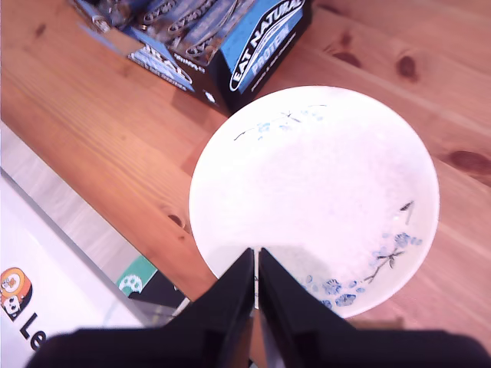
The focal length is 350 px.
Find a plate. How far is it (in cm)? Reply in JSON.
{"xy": [316, 175], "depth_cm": 30.6}
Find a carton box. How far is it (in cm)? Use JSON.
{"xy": [217, 49], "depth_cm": 26.8}
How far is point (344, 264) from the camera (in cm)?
27.4
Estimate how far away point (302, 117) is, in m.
0.320
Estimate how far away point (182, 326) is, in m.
0.078
